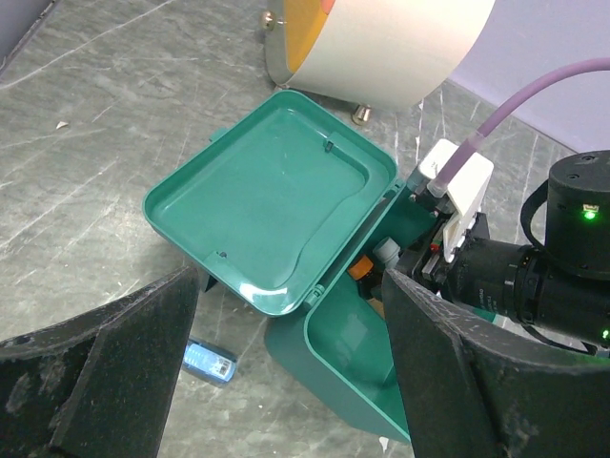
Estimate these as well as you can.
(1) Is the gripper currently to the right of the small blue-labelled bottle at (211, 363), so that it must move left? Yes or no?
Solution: Yes
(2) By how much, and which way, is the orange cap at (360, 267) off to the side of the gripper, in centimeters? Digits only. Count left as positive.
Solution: -6.4
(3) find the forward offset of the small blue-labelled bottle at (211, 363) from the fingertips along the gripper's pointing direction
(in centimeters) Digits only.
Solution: 5.0
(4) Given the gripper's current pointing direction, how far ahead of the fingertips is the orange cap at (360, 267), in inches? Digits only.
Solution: 6.9
